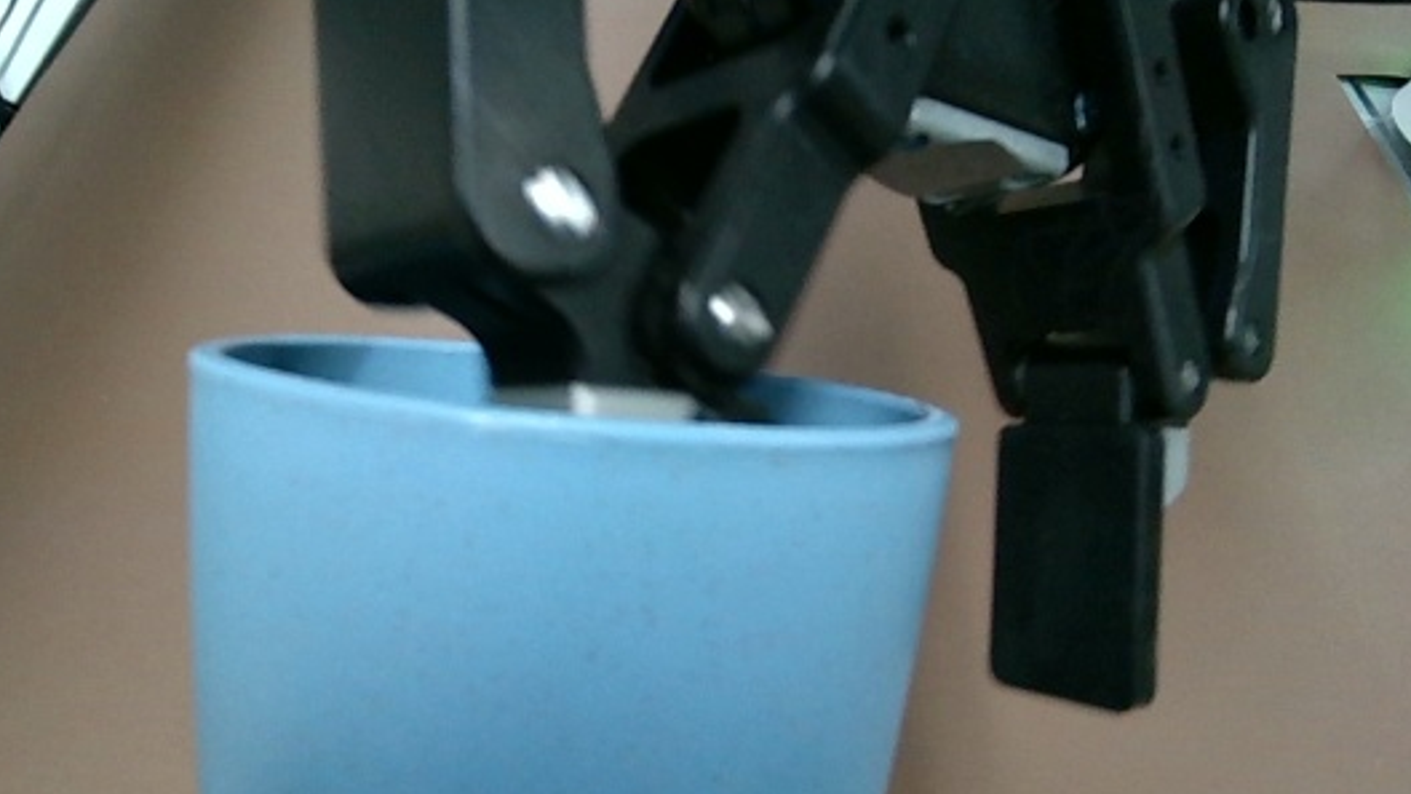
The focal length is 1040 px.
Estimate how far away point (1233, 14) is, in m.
0.181
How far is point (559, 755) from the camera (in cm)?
8.8
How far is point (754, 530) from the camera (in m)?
0.088
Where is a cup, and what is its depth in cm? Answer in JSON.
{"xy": [551, 688], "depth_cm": 8.6}
